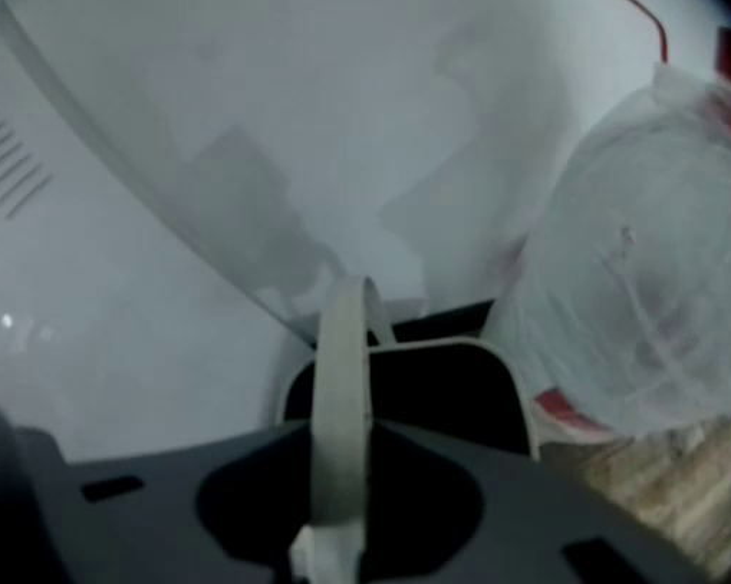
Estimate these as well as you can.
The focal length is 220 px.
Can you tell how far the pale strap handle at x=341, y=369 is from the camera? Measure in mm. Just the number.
97
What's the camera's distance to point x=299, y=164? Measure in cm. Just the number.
16.0
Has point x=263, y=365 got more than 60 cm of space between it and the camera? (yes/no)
No
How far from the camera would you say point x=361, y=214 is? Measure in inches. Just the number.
8.2
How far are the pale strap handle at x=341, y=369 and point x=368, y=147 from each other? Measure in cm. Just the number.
16.6
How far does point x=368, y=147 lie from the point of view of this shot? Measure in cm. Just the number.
15.9
